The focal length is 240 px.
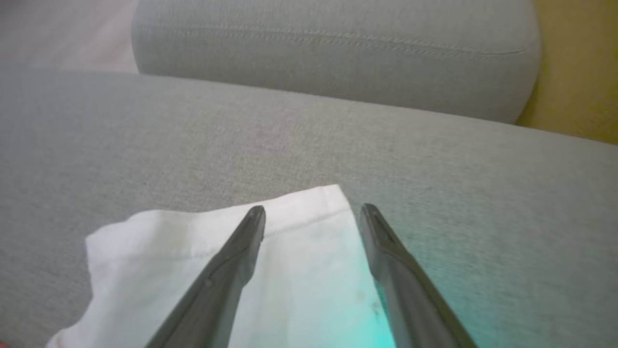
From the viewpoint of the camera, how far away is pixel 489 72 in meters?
0.252

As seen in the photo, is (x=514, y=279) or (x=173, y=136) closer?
(x=514, y=279)

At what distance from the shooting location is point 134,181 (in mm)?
136

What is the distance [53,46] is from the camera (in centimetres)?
90.1

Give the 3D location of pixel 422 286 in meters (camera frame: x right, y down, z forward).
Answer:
(0.032, 0.026, 0.066)

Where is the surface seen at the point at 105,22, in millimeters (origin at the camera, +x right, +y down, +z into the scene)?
(-849, -711, 938)

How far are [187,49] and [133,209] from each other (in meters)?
0.269

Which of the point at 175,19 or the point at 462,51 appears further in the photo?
the point at 175,19

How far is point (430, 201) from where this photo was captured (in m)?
0.120

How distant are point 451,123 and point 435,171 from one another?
4.4cm

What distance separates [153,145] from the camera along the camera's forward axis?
0.491ft

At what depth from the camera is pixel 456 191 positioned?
12.3 cm

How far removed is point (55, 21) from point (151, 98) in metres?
1.504

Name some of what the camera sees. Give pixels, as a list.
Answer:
- white sleeve [289, 281]

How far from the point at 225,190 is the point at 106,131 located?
0.354 ft

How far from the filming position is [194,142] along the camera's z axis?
14.9cm

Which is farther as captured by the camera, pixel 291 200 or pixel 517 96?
pixel 517 96

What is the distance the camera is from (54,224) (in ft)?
0.408
